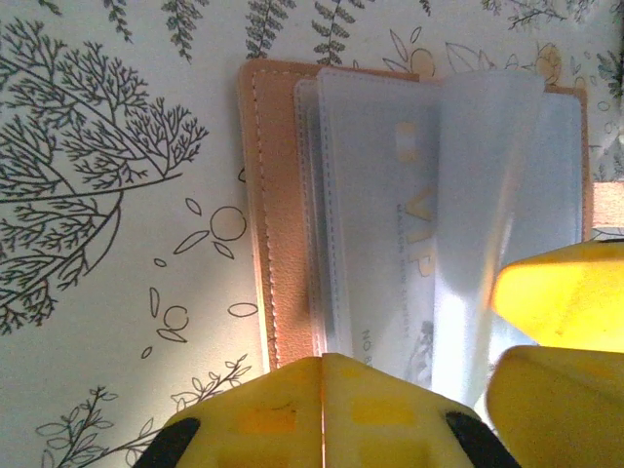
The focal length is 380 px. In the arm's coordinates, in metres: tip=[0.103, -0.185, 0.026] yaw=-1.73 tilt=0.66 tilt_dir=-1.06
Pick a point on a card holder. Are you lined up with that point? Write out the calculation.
Card holder: pixel (274, 195)
Going straight down, the gripper lands at: (303, 361)
Gap right in the picture ≈ -0.007 m
Gap up in the picture ≈ 0.044 m
Picture right, in the arm's axes = (cos(yaw), sin(yaw)) = (cos(-1.73), sin(-1.73)) = (-0.159, -0.987)
Picture up, in the arm's axes = (-sin(yaw), cos(yaw)) = (0.987, -0.159)
Move = gap right × picture right + gap up × picture up = -0.007 × (-0.159, -0.987) + 0.044 × (0.987, -0.159) = (0.045, 0.000) m
Target = tip + move = (0.103, -0.185) + (0.045, 0.000) = (0.148, -0.185) m
Length of the move = √(0.045² + 0.000²) = 0.045 m
Lined up (within 0.02 m)? 0.045 ≥ 0.02, so no
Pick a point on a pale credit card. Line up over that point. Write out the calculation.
Pale credit card: pixel (390, 209)
Going straight down, the gripper lands at: (303, 361)
Gap right in the picture ≈ 0.025 m
Gap up in the picture ≈ 0.040 m
Picture right, in the arm's axes = (cos(yaw), sin(yaw)) = (cos(-1.73), sin(-1.73)) = (-0.159, -0.987)
Picture up, in the arm's axes = (-sin(yaw), cos(yaw)) = (0.987, -0.159)
Move = gap right × picture right + gap up × picture up = 0.025 × (-0.159, -0.987) + 0.040 × (0.987, -0.159) = (0.036, -0.031) m
Target = tip + move = (0.103, -0.185) + (0.036, -0.031) = (0.139, -0.216) m
Length of the move = √(0.036² + (-0.031)²) = 0.048 m
Lined up before the move (within 0.02 m)? 0.048 ≥ 0.02, so no
